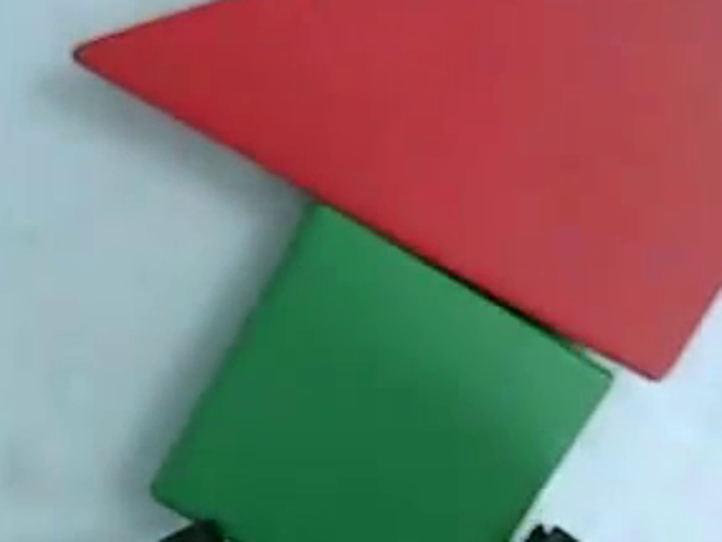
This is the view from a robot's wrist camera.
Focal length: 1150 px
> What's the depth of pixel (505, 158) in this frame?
124 millimeters
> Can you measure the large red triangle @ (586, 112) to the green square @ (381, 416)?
38 millimeters
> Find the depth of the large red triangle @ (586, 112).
124 millimeters
